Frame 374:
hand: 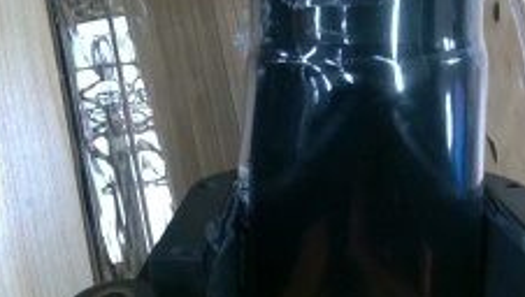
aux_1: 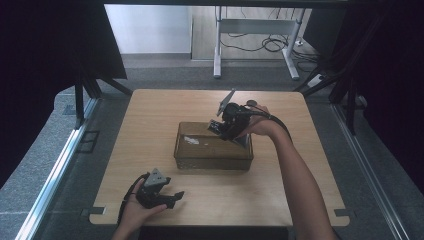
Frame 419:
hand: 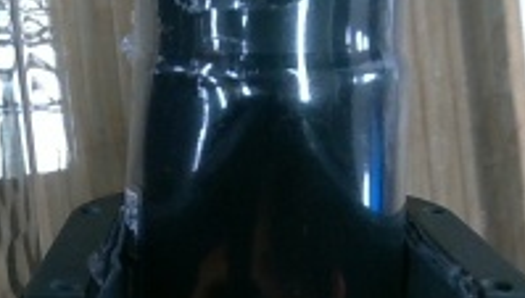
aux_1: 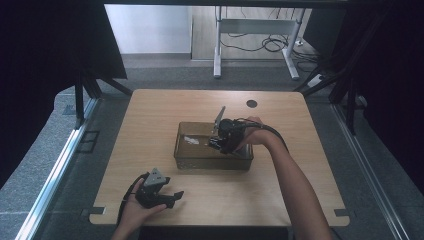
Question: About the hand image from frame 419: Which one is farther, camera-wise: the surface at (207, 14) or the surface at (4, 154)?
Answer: surface at (4, 154)

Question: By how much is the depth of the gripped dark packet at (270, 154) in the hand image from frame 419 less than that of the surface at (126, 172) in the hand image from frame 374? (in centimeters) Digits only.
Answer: 15.4

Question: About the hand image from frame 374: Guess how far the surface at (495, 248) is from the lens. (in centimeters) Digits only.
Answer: 8.1

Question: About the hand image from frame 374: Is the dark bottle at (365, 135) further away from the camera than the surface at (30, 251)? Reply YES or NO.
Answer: NO

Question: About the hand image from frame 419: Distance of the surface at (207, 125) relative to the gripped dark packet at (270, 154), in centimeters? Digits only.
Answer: 1.0

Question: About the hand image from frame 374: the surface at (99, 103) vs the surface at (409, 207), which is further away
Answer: surface at (99, 103)

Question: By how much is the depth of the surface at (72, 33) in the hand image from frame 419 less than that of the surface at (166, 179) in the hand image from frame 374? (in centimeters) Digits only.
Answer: 6.5

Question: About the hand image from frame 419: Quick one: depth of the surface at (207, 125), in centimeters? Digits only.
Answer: 8.1

